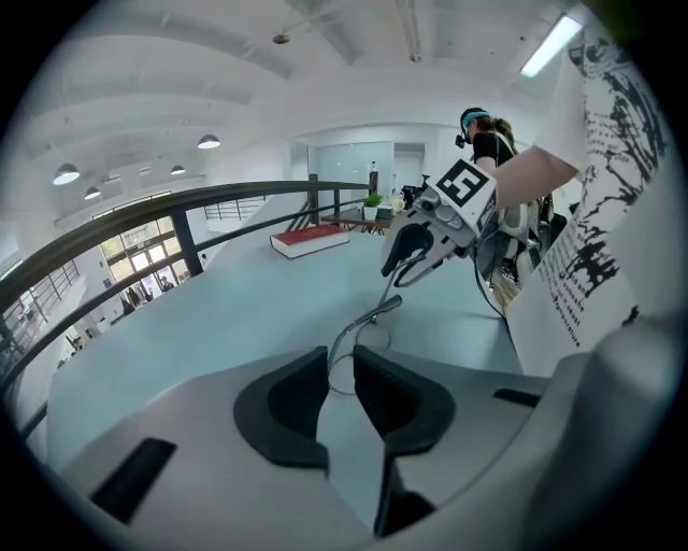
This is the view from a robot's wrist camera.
camera depth of the book @ (311, 239) - 56 cm
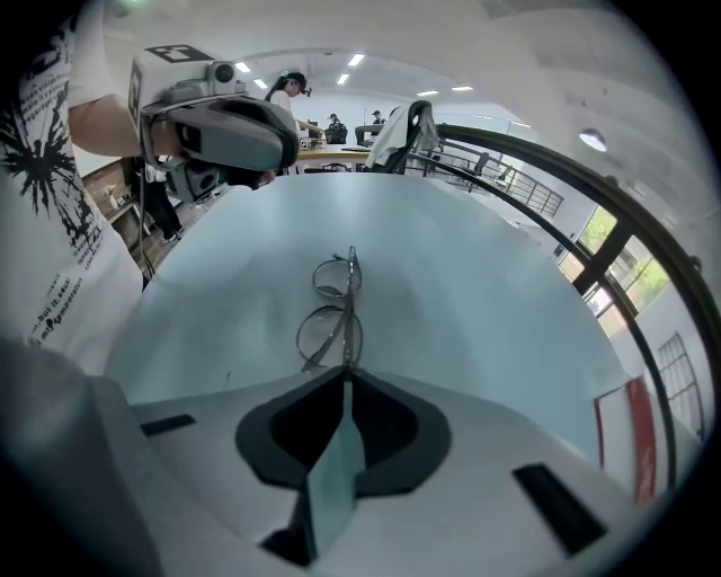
camera depth of pixel (480, 293) - 19 cm
